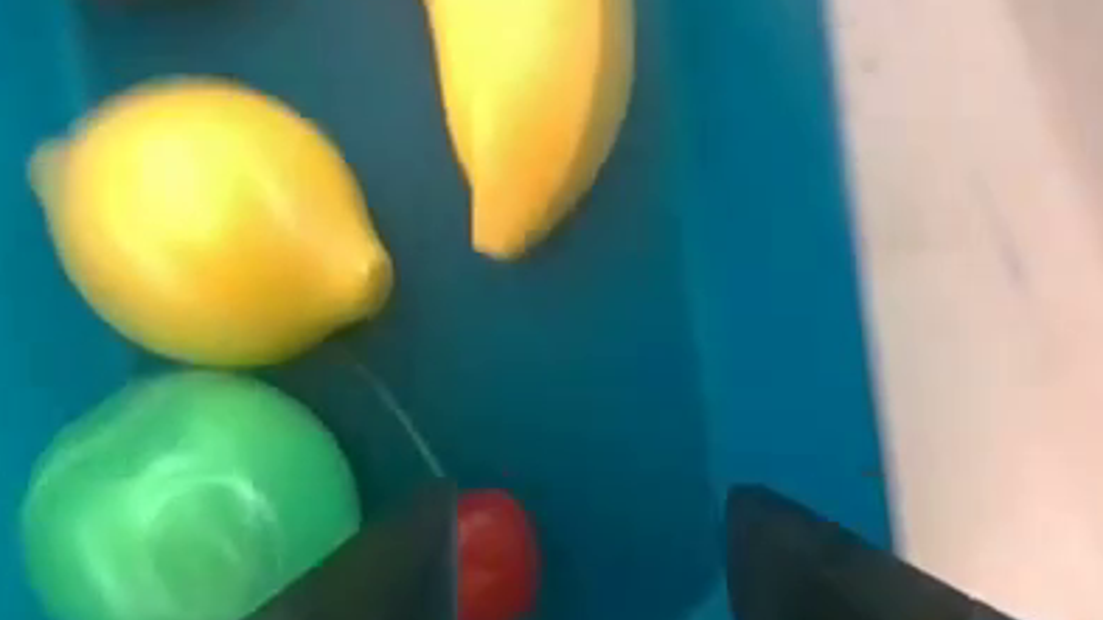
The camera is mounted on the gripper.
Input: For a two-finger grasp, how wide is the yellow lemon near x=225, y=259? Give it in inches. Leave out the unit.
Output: 1.8
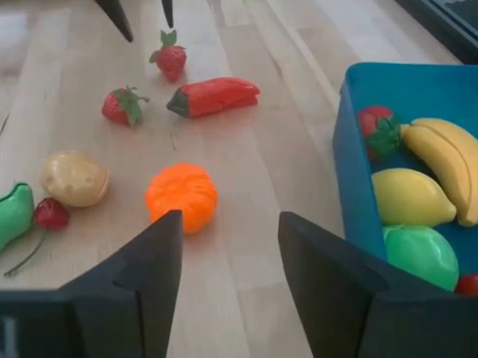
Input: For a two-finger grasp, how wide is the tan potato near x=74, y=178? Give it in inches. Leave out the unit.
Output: 2.1
